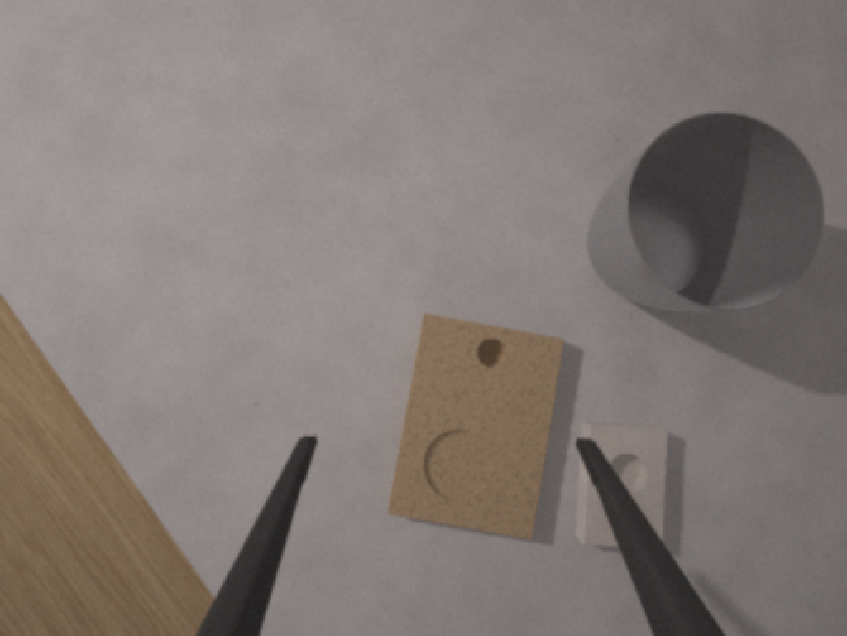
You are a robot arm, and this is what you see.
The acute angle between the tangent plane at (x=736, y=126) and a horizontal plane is 89°.
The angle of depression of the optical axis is 87°.
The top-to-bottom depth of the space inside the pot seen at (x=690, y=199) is 79 mm.
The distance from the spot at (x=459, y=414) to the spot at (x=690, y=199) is 252 mm.
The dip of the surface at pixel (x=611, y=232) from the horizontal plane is 86°.
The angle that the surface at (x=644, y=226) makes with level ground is 0°.
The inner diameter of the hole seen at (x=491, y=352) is 22 mm.
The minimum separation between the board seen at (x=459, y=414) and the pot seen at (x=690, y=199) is 52 mm.
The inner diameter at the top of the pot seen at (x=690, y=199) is 119 mm.
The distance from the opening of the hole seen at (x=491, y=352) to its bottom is 12 mm.
